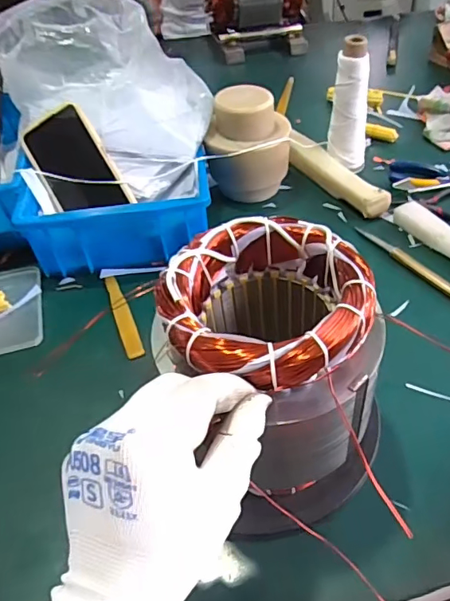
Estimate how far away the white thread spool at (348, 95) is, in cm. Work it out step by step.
Opposite edges: (352, 34), (346, 168)
True size: about 17.8 cm
Size in the image = sqrt((352 - 346)^2 + (168 - 34)^2) = 134 px
Focal length: about 500 px
Distance = focal length * true size / size in the image = 500 * 17.8 / 134 = 66.4 cm
